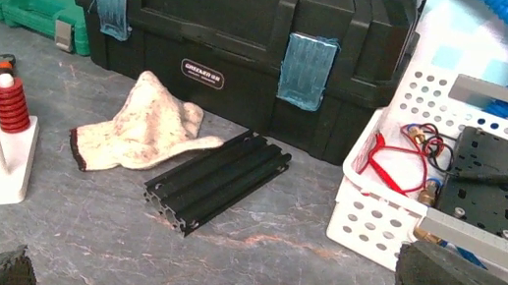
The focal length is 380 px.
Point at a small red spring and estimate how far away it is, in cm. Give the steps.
Pixel: (10, 101)
Edges: (4, 74), (16, 133)
Size in the image = √((16 - 4)² + (133 - 74)²) = 60 px
Physical size ≈ 6.1 cm
Depth = focal length × physical size / size in the image = 380 × 6.1 / 60 = 38.6 cm
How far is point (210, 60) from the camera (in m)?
0.433
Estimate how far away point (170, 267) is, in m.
0.299
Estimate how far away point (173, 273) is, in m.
0.295
